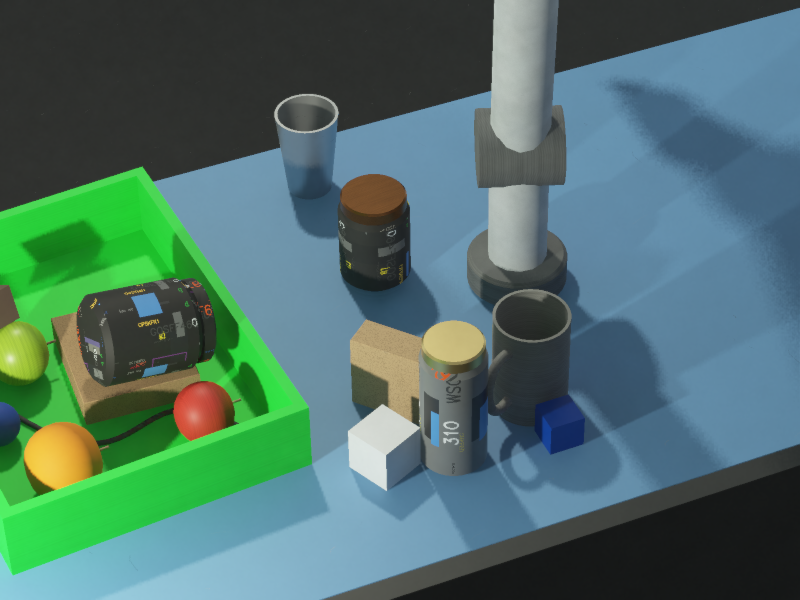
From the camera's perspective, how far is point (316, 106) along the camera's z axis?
2.598 metres

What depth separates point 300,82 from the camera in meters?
4.049

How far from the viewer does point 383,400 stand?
236.5 centimetres

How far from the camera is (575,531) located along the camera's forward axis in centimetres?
188.5

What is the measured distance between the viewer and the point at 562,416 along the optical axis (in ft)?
7.611

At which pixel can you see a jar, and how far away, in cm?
(453, 398), 223.7 cm

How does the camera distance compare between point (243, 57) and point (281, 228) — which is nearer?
point (281, 228)

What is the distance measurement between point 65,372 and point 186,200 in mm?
284

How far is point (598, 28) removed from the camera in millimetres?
4148

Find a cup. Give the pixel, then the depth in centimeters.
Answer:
[307, 143], 255.6 centimeters

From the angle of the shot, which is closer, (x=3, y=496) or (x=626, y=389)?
(x=3, y=496)

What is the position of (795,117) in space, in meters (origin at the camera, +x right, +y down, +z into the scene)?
(0.435, -0.201, 2.710)

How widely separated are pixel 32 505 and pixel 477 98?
80.1 cm

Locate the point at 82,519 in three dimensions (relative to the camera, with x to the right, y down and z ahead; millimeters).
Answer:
(-287, 198, 2226)

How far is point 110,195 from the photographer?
2.532m

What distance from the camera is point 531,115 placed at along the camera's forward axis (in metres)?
2.328

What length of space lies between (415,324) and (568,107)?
39.1 centimetres

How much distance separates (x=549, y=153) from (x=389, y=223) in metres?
0.186

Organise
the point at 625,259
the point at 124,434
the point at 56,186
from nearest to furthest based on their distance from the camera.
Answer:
the point at 124,434 < the point at 625,259 < the point at 56,186
